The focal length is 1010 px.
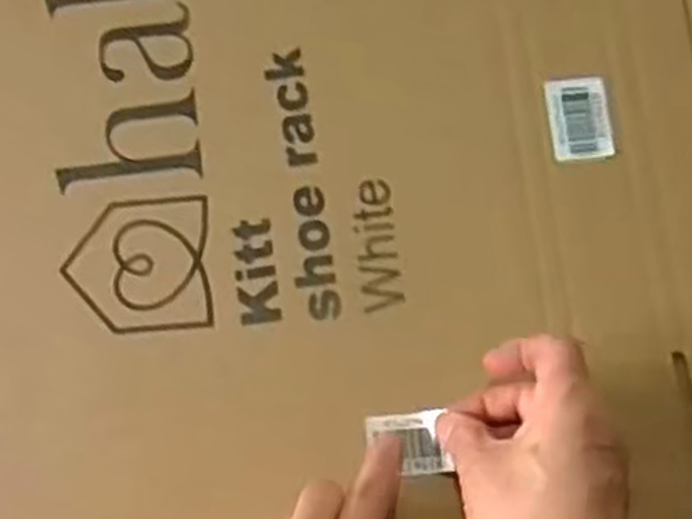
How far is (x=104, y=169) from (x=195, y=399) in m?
0.132

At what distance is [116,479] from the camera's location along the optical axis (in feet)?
1.624

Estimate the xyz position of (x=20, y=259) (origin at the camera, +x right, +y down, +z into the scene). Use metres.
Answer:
(-0.168, 0.000, 0.521)

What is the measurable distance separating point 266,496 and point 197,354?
0.261ft

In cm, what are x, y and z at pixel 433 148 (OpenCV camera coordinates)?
(4.6, -5.7, 53.8)

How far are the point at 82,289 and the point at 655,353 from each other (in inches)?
11.38

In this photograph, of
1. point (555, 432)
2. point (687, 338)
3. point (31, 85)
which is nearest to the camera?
point (555, 432)

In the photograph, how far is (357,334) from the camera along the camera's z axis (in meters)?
0.513

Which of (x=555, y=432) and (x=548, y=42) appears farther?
(x=548, y=42)

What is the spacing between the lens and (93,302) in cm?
51.3

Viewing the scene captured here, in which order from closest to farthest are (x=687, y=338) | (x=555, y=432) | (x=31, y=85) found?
1. (x=555, y=432)
2. (x=687, y=338)
3. (x=31, y=85)

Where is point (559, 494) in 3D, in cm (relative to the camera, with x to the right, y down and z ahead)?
(8.5, 9.4, 40.0)

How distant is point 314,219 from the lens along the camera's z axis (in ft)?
1.729

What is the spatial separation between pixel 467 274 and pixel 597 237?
68mm

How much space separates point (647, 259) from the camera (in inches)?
20.26

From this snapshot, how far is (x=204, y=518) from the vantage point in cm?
50.0

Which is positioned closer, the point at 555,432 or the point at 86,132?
the point at 555,432

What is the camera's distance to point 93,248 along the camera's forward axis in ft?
1.715

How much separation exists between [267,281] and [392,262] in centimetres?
6.4

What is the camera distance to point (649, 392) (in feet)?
1.630

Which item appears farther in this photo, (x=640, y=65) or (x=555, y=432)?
(x=640, y=65)

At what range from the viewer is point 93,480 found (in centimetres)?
49.3

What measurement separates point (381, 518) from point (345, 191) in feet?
0.565
